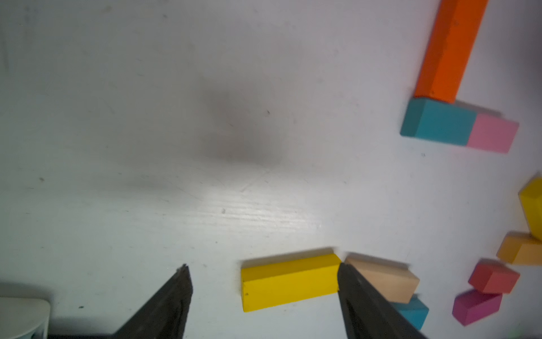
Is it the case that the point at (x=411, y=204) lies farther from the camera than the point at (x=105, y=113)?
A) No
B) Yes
B
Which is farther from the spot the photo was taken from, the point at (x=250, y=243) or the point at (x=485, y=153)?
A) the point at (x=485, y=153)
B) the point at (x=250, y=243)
A
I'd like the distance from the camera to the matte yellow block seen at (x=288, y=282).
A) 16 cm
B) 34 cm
A
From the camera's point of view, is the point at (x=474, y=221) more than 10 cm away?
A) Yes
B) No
A
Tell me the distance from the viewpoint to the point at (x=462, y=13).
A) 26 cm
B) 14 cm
B
